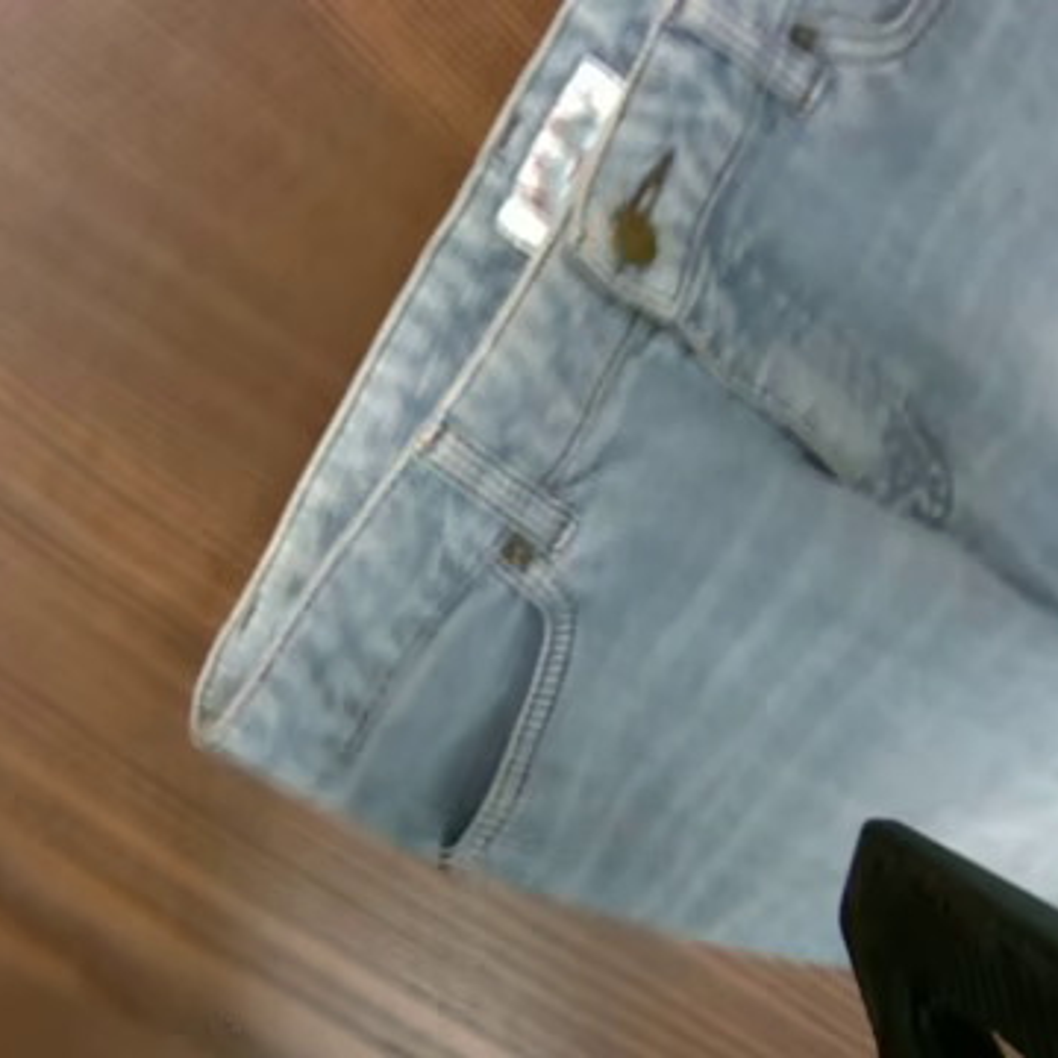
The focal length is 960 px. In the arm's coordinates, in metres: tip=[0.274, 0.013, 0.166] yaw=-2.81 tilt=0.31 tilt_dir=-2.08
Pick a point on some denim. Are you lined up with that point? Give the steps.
Denim: pixel (806, 527)
Where the gripper would land: (237, 493)
Error right in the image ≈ 0.184 m
Error up in the image ≈ -0.019 m
Image right, in the arm's axes = (cos(yaw), sin(yaw)) = (cos(-2.81), sin(-2.81)) = (-0.946, -0.326)
Image up, in the arm's axes = (-sin(yaw), cos(yaw)) = (0.326, -0.946)
Move = error right · image right + error up · image up = 0.184 · (-0.946, -0.326) + (-0.019) · (0.326, -0.946) = (-0.180, -0.042) m
New position = tip + move = (0.274, 0.013) + (-0.180, -0.042) = (0.094, -0.029) m
Distance to move = √((-0.180)² + (-0.042)²) = 0.185 m
Lined up (within 0.02 m)? 0.185 ≥ 0.02, so no
